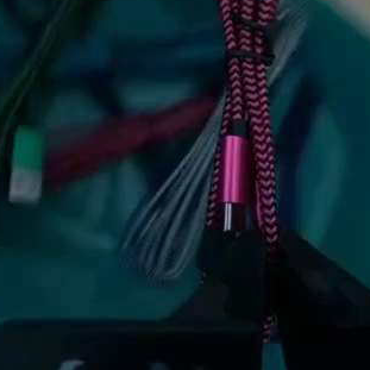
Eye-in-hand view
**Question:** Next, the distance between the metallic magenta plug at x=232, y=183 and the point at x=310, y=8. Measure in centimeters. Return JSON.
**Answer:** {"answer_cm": 14.9}

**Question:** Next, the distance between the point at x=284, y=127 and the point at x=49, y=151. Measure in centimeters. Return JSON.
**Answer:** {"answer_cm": 14.2}

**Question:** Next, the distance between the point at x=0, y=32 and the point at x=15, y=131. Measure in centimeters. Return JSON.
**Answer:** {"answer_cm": 5.3}

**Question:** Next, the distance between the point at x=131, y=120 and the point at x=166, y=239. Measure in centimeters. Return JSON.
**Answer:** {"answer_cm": 6.9}

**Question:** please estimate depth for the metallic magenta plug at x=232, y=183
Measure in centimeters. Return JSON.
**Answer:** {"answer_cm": 9.9}

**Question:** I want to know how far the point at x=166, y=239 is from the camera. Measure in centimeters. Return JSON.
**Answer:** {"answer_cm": 22.1}

